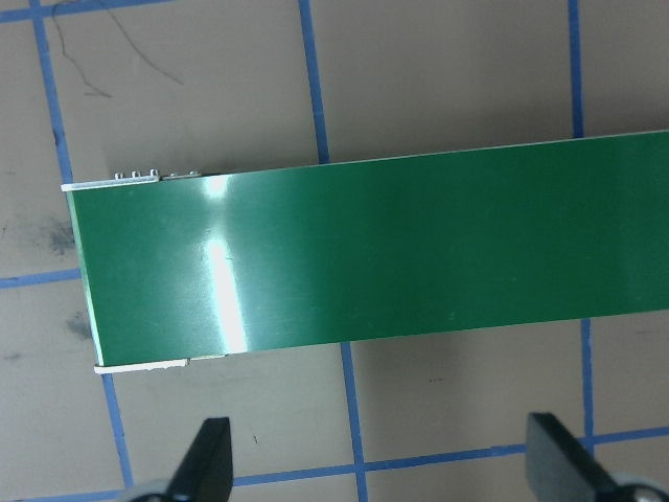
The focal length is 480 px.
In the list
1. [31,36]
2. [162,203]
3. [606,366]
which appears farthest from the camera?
[606,366]

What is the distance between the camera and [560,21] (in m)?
0.445

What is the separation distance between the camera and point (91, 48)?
442 millimetres

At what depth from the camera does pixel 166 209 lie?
395 millimetres

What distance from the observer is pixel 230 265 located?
405 mm

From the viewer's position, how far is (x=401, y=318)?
1.354 ft

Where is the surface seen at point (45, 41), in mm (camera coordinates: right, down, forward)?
(-270, -190, 440)

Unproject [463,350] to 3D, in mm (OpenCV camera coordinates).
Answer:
(125, 104, 490)

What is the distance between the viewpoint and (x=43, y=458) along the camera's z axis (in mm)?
500

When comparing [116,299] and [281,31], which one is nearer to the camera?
[116,299]

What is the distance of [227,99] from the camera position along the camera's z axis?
0.450m

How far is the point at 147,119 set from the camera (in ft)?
1.482

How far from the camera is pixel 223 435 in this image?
0.438 feet

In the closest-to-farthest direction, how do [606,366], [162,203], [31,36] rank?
[162,203], [31,36], [606,366]

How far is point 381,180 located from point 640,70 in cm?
27.9

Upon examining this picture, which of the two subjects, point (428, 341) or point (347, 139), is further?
point (428, 341)

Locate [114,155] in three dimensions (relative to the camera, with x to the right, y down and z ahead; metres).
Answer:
(-0.213, -0.088, 0.456)

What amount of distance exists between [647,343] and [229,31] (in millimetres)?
512

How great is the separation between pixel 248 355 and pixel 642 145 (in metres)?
0.402

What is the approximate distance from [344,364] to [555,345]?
21.5cm

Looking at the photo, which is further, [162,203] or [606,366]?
[606,366]

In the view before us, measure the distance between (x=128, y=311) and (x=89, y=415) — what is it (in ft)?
0.542

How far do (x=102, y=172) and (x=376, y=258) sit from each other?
0.273m
